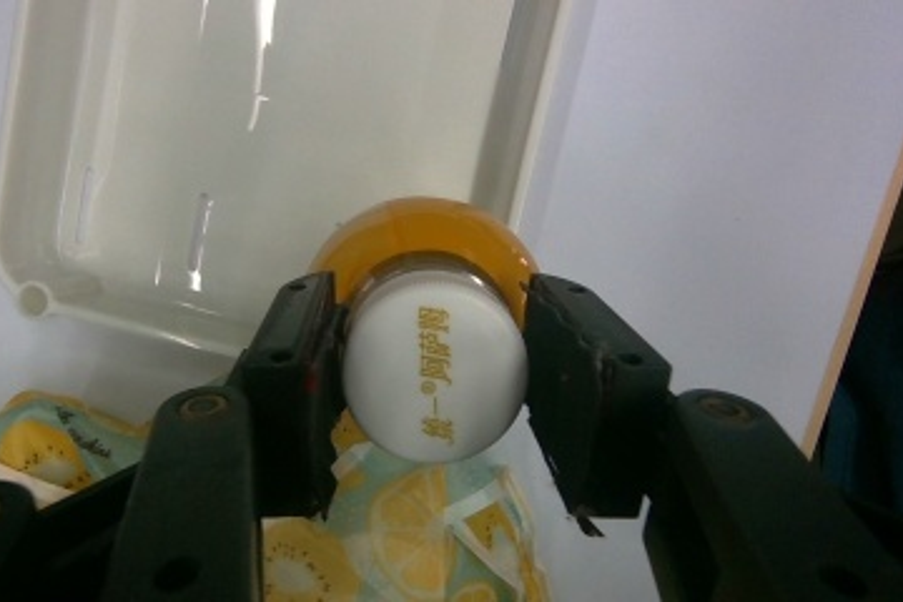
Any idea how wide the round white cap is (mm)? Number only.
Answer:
31
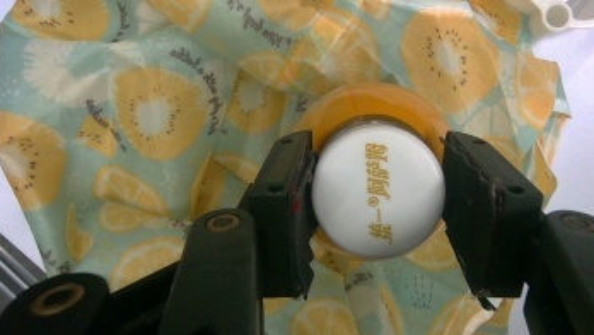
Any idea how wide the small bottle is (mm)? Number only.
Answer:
33
